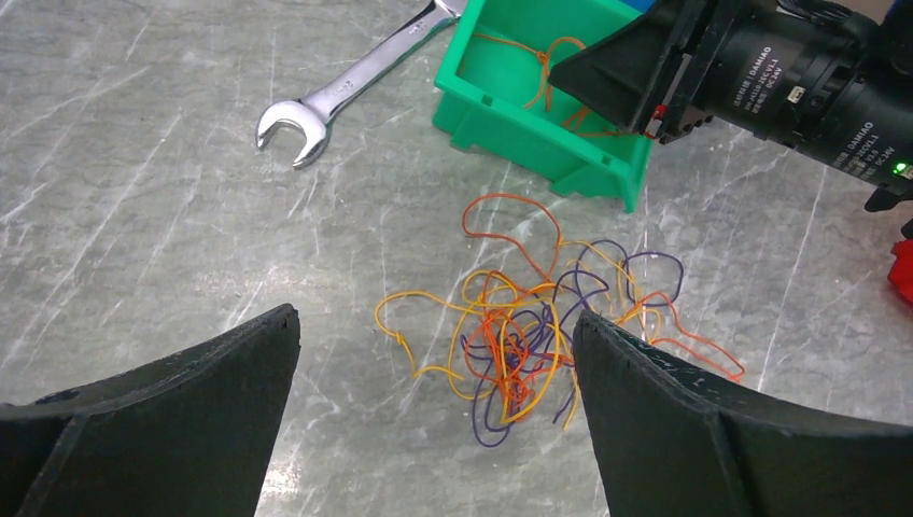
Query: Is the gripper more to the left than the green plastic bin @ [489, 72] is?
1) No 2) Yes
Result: 2) Yes
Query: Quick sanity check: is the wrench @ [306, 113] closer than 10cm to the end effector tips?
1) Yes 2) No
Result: 2) No
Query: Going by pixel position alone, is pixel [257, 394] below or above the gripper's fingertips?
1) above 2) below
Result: 2) below
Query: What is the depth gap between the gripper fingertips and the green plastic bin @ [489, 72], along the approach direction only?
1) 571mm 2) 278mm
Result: 2) 278mm
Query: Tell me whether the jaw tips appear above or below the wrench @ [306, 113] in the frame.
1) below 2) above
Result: 1) below
